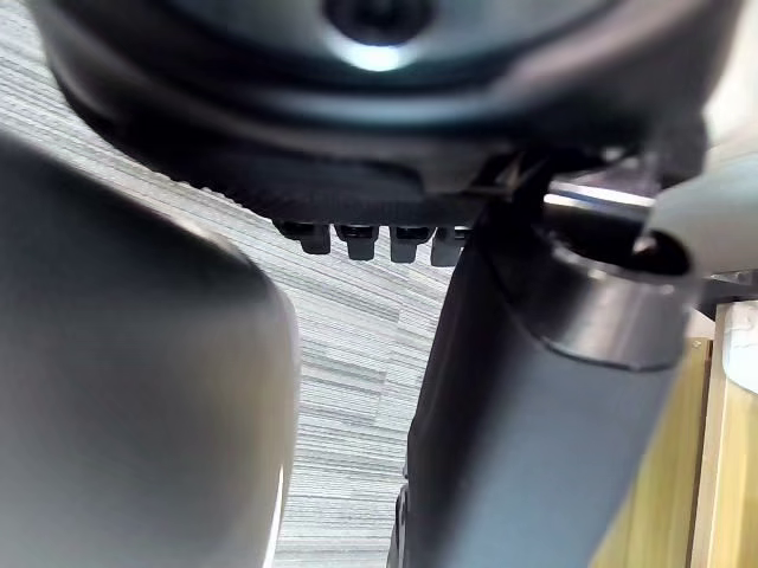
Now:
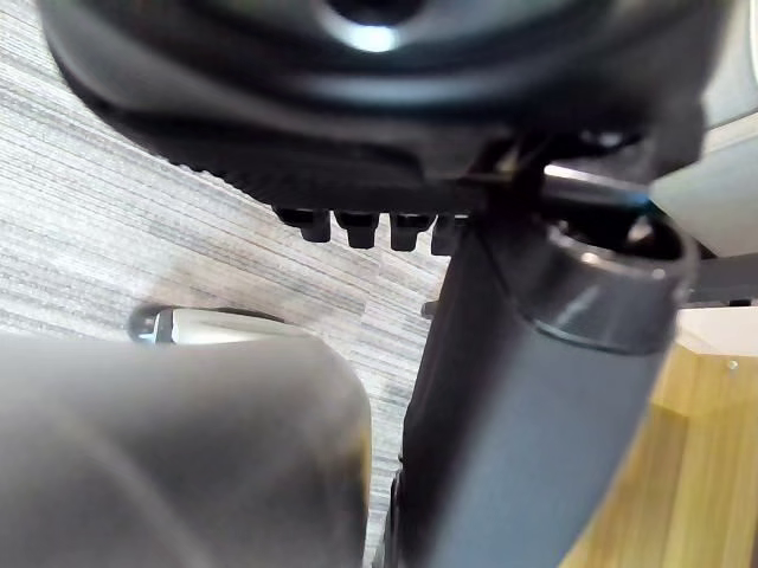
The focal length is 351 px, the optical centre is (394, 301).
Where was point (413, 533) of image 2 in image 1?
on the gripper
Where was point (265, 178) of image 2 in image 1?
on the gripper
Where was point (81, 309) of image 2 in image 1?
hidden
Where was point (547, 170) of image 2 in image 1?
moved
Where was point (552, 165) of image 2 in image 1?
moved
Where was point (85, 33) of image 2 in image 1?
on the gripper
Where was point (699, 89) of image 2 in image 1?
on the gripper
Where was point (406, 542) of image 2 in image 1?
on the gripper
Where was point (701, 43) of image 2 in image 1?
on the gripper
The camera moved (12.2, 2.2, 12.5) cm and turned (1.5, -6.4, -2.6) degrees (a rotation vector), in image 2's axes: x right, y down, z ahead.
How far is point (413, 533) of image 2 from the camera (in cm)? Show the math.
In image 1: it moves with the camera, so can't triangulate
Estimated depth ~ 6.4 cm
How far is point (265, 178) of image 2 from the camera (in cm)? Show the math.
In image 1: it moves with the camera, so can't triangulate
Estimated depth ~ 6.1 cm
